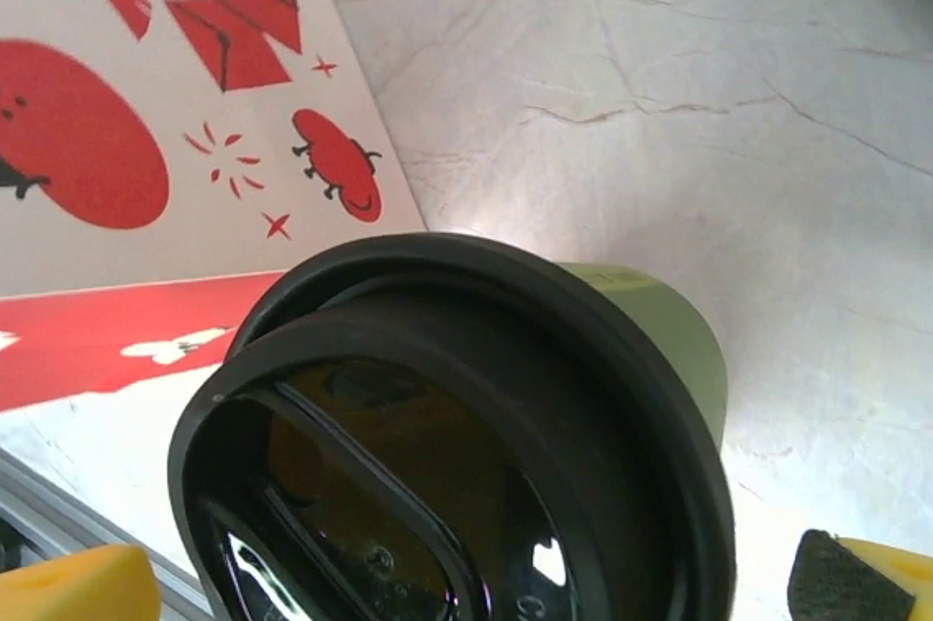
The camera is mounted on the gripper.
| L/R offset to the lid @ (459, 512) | left: 0.2 cm |
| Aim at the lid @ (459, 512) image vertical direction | up |
